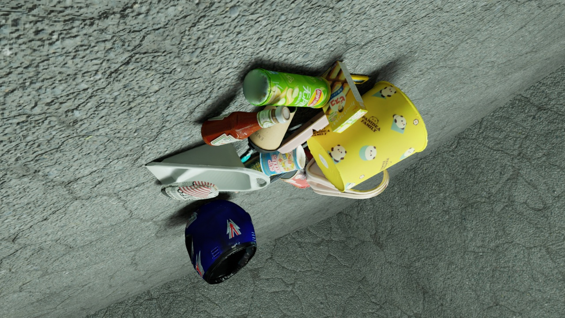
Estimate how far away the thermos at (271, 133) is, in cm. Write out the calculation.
Opposite edges: (249, 144), (296, 109)
Real span across the view ≈ 13.9 cm
Span in pixels = √((296 - 249)² + (144 - 109)²) = 59 px
Focal length ≈ 410 px
Distance = focal length × real span / span in pixels = 410 × 13.9 / 59 = 96.6 cm
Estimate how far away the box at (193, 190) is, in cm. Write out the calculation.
Opposite edges: (161, 191), (218, 189)
Real span across the view ≈ 14.8 cm
Span in pixels = √((218 - 161)² + (191 - 189)²) = 57 px
Distance = focal length × real span / span in pixels = 410 × 14.8 / 57 = 106.5 cm
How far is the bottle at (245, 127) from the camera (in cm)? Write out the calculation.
Opposite edges: (201, 136), (289, 110)
Real span across the view ≈ 18.7 cm
Span in pixels = √((289 - 201)² + (136 - 110)²) = 92 px
Distance = focal length × real span / span in pixels = 410 × 18.7 / 92 = 83.3 cm
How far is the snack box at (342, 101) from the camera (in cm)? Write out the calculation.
Opposite edges: (339, 60), (339, 132)
Real span across the view ≈ 16.2 cm
Span in pixels = 132 - 60 = 72 px
Distance = focal length × real span / span in pixels = 410 × 16.2 / 72 = 92.2 cm
